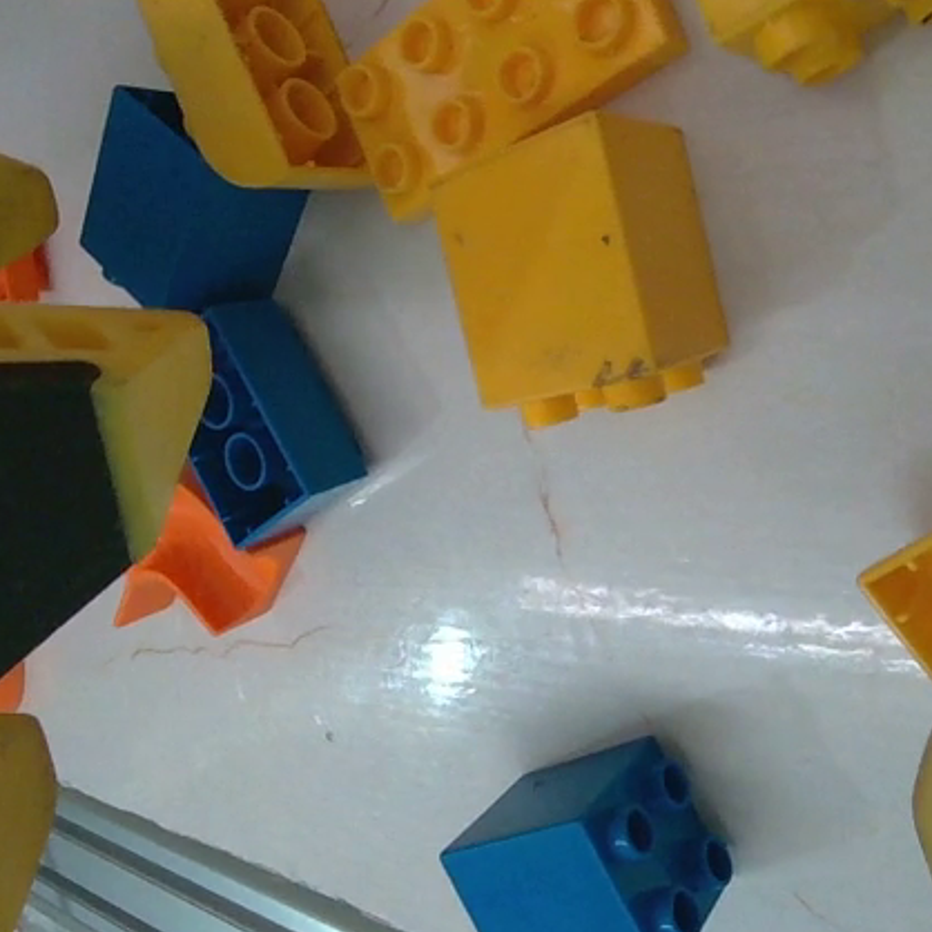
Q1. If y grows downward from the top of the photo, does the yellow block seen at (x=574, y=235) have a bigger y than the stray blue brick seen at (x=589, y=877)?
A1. no

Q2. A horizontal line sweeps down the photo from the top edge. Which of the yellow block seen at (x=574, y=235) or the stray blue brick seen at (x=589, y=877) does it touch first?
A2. the yellow block

